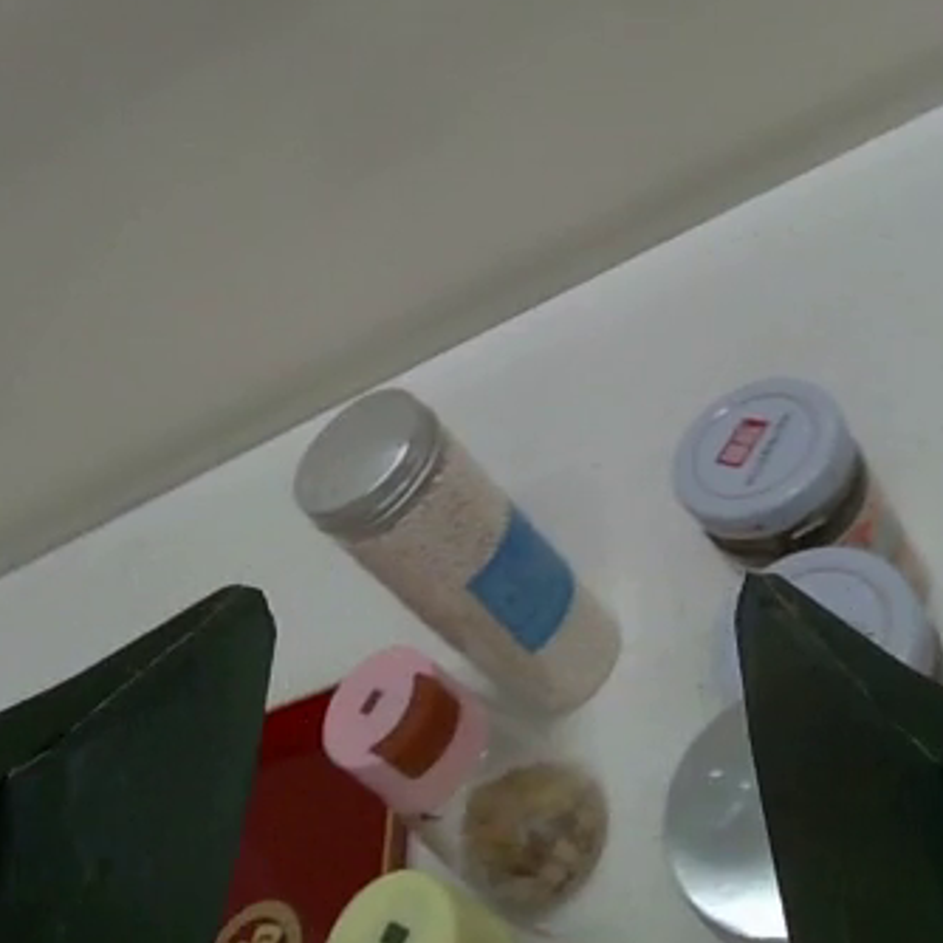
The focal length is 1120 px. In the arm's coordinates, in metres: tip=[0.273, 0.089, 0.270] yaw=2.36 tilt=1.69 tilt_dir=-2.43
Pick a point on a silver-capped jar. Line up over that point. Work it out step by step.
Silver-capped jar: pixel (385, 481)
Going straight down, the gripper lands: below the image
Offset right in the image: about -0.117 m
Offset up in the image: about 0.182 m
Image right, in the arm's axes = (cos(yaw), sin(yaw)) = (cos(2.36), sin(2.36)) = (-0.710, 0.704)
Image up, in the arm's axes = (-sin(yaw), cos(yaw)) = (-0.704, -0.710)
Move = offset right * image right + offset up * image up = -0.117 * (-0.710, 0.704) + 0.182 * (-0.704, -0.710) = (-0.045, -0.212) m
New position = tip + move = (0.273, 0.089) + (-0.045, -0.212) = (0.228, -0.123) m
Length of the move = sqrt((-0.045)^2 + (-0.212)^2) = 0.217 m
Lined up before moving (within 0.02 m)? 0.217 >= 0.02, so no
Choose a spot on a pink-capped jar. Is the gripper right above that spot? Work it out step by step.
Pink-capped jar: pixel (498, 806)
Going straight down, the gripper lands: below the image
Offset right in the image: about -0.158 m
Offset up in the image: about 0.139 m
Image right, in the arm's axes = (cos(yaw), sin(yaw)) = (cos(2.36), sin(2.36)) = (-0.710, 0.704)
Image up, in the arm's axes = (-sin(yaw), cos(yaw)) = (-0.704, -0.710)
Move = offset right * image right + offset up * image up = -0.158 * (-0.710, 0.704) + 0.139 * (-0.704, -0.710) = (0.014, -0.210) m
New position = tip + move = (0.273, 0.089) + (0.014, -0.210) = (0.287, -0.121) m
Length of the move = sqrt(0.014^2 + (-0.210)^2) = 0.210 m
Lined up (within 0.02 m)? 0.210 >= 0.02, so no
